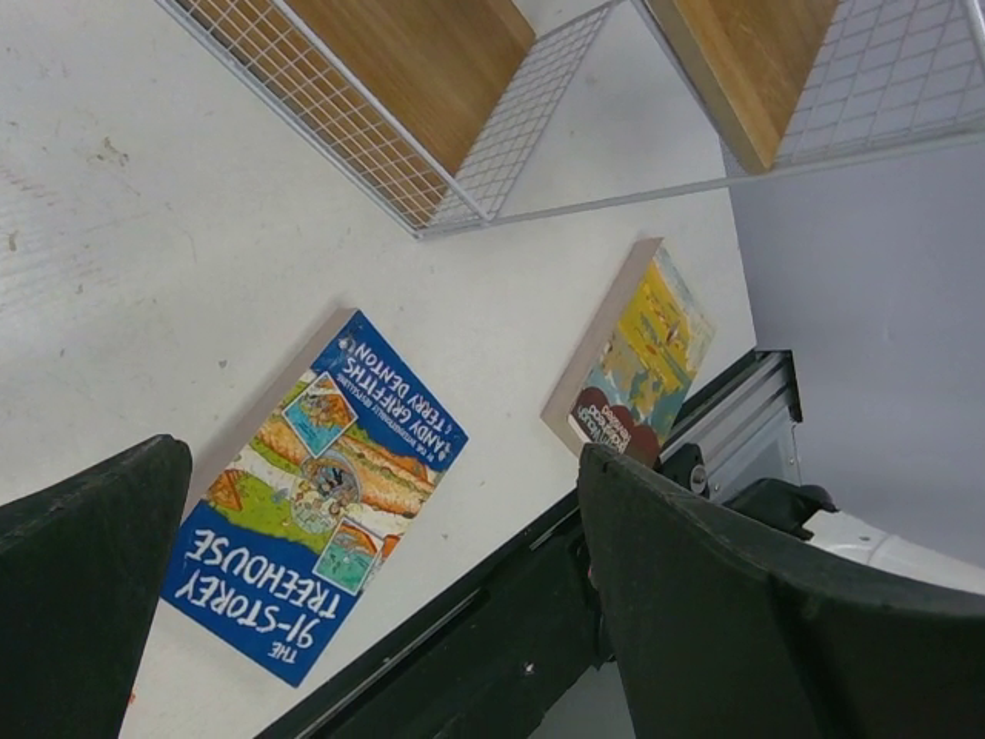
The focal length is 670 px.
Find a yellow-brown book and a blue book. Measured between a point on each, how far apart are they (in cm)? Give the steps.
Yellow-brown book: pixel (637, 362), depth: about 57.5 cm
Blue book: pixel (263, 585), depth: about 38.4 cm
Offset across the image: about 31.3 cm
Depth offset = 57.5 - 38.4 = 19.1 cm
Distance = sqrt(offset across the image^2 + depth offset^2) = sqrt(31.3^2 + 19.1^2) = 36.7 cm
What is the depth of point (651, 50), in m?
0.606
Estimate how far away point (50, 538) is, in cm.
9.3
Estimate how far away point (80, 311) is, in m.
0.345
